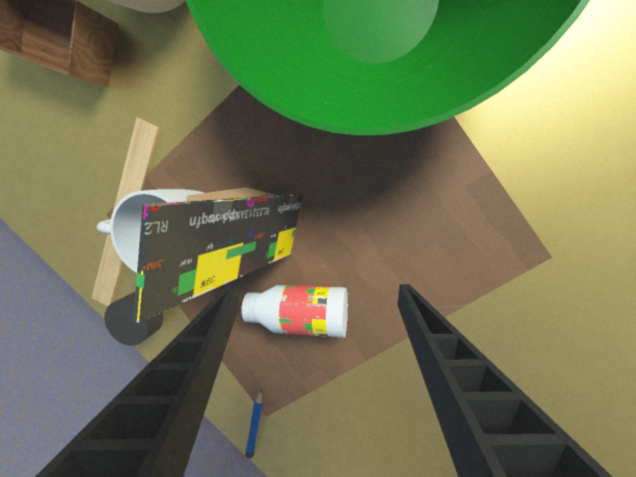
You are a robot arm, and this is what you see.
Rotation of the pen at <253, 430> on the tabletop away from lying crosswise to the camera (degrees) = 79°
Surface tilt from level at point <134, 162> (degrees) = 0°
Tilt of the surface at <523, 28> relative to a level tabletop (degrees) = 63°
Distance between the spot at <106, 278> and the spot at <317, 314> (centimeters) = 27.0 centimetres
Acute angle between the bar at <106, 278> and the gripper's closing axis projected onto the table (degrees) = 66°
